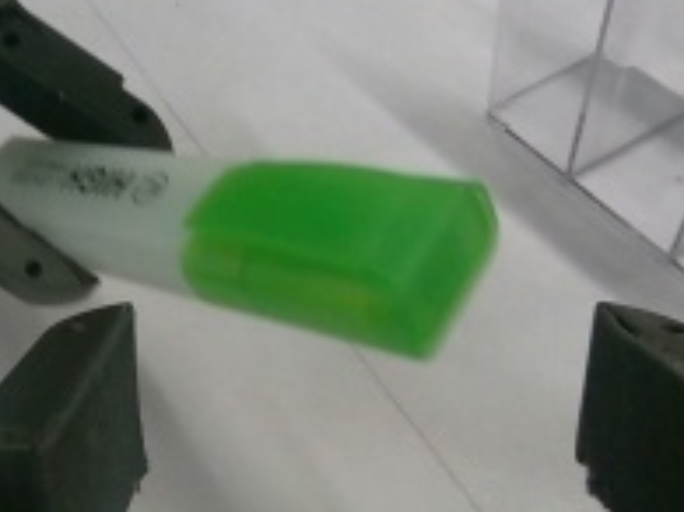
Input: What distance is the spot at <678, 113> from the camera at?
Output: 19.8 cm
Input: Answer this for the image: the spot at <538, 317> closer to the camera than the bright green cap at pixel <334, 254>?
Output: no
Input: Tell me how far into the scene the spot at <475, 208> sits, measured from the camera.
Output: 10.1 cm
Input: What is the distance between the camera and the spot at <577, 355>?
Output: 20.6 cm
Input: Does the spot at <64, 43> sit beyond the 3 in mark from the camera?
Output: yes
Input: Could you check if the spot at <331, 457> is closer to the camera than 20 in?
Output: yes
